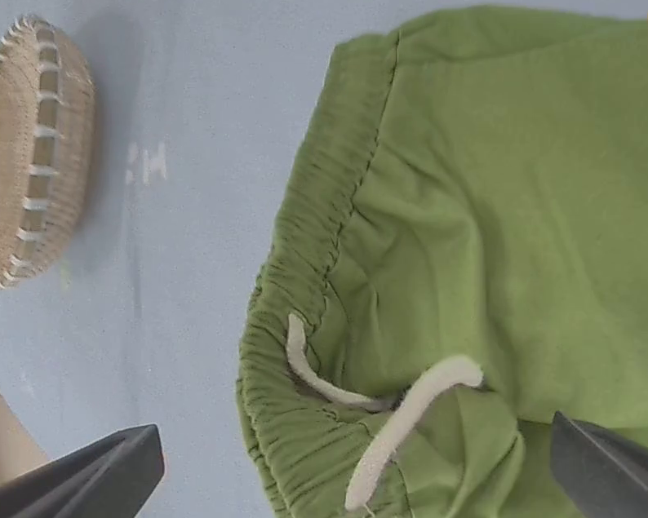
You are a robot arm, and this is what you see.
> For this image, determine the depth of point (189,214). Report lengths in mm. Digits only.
291
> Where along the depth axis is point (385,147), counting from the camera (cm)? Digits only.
17.2
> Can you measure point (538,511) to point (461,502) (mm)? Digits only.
33
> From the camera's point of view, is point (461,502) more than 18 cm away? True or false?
false
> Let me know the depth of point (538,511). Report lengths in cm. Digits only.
12.2
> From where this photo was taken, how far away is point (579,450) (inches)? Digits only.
3.1
